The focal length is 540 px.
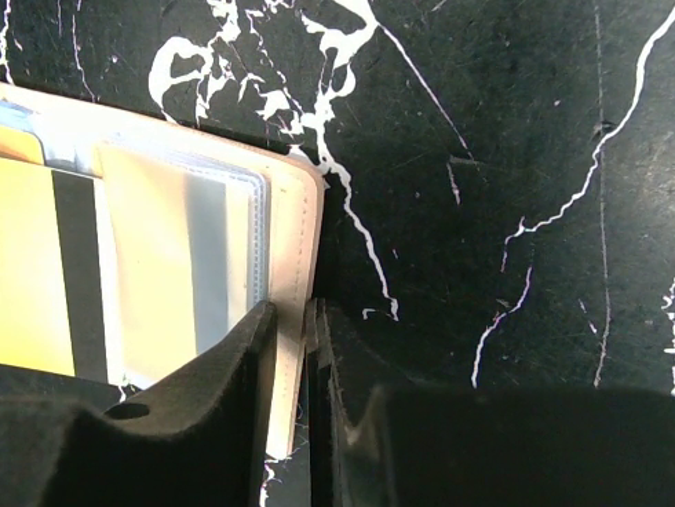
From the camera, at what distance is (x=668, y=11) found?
0.094 metres

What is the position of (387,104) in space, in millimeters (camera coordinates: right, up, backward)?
(11, 33, -118)

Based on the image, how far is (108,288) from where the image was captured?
0.556ft

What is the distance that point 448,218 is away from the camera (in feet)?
0.414

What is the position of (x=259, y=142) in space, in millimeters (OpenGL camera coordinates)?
(-19, 28, -134)

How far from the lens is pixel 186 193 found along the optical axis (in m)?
0.140

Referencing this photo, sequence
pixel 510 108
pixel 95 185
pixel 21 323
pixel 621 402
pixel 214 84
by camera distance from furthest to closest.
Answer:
pixel 21 323, pixel 95 185, pixel 214 84, pixel 510 108, pixel 621 402

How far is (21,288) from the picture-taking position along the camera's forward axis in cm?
17.5

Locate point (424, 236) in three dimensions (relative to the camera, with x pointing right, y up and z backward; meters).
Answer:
(0.021, 0.004, -0.130)

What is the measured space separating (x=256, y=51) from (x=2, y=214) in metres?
0.098

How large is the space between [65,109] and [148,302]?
6.1 centimetres

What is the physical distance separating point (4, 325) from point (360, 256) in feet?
0.437

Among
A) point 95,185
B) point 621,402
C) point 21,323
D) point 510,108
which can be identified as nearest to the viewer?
point 621,402

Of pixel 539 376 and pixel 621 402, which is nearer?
pixel 621 402

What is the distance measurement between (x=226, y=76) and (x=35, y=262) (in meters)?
0.093

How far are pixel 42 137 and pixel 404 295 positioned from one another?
11.0 cm

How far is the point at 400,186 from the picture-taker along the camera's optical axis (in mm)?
127

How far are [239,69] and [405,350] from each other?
0.084 metres

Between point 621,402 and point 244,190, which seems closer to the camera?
point 621,402

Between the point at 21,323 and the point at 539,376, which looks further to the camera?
the point at 21,323

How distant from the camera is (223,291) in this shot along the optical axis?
0.151 metres

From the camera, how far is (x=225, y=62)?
12.7cm

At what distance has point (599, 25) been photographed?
0.322ft
